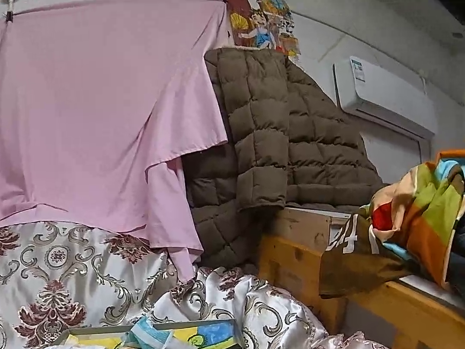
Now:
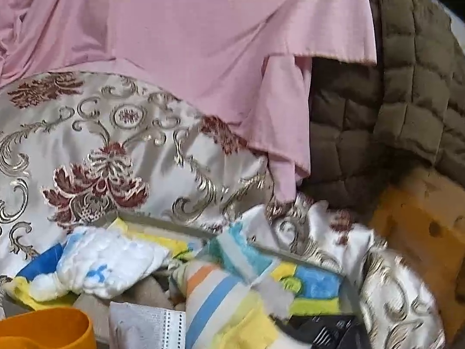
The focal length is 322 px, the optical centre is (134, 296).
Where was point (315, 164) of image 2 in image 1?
[204, 242]
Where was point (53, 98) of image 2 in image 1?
[1, 254]
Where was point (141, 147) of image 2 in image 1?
[72, 279]
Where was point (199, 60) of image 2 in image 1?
[100, 183]
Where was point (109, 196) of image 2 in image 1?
[60, 320]
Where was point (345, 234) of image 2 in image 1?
[231, 289]
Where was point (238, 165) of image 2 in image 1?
[144, 268]
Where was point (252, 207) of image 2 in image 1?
[162, 295]
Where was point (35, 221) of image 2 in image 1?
out of view
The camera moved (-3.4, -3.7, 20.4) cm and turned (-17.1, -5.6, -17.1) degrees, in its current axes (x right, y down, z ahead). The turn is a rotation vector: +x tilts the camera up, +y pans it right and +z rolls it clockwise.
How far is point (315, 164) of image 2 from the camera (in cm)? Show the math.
Same point in image 1: (204, 242)
Lens distortion: too large to triangulate
Depth by eye: about 53.8 cm
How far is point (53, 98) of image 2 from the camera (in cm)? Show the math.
Same point in image 1: (1, 254)
Lens distortion: too large to triangulate
Depth by eye: about 51.0 cm
